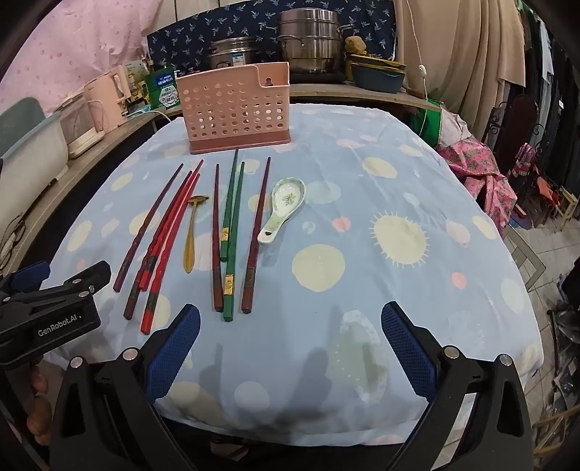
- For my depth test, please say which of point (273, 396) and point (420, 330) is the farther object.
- Point (273, 396).
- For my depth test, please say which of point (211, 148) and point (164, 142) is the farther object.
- Point (164, 142).
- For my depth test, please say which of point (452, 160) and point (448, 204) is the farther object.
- Point (452, 160).
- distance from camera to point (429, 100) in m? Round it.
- About 0.74 m.
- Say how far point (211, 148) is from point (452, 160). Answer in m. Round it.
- About 0.90 m.
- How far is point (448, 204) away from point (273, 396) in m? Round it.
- About 0.30 m.
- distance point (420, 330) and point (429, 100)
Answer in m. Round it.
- About 1.14 m.
